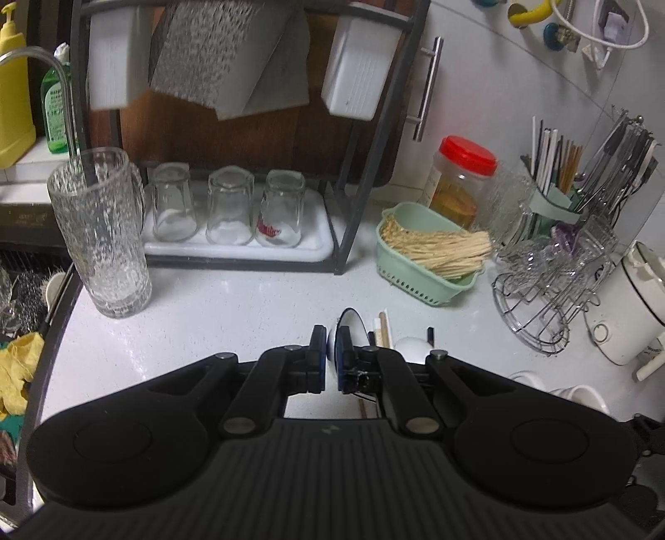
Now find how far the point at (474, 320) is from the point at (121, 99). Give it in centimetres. About 48.1 cm
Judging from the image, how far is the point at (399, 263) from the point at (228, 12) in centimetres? About 31.4 cm
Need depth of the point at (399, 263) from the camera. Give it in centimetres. About 36.0 cm
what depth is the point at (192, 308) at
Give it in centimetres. About 31.0 cm
